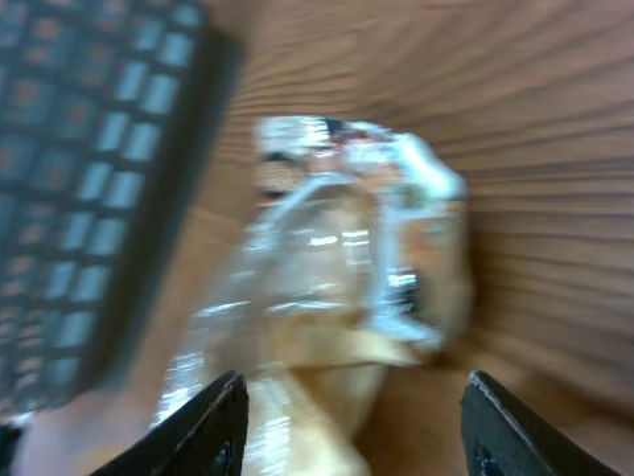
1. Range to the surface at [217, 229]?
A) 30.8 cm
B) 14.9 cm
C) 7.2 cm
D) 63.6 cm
A
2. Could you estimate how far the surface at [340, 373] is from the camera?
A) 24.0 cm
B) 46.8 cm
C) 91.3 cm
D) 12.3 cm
D
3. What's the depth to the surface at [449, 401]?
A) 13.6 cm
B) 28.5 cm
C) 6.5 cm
A
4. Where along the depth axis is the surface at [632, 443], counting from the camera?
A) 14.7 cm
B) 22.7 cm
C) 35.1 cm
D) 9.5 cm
D
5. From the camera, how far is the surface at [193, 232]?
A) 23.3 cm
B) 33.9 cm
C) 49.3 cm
B
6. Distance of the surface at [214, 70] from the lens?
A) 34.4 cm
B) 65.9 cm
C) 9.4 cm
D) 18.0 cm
A
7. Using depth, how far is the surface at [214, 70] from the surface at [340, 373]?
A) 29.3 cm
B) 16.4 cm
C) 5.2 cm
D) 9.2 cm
A
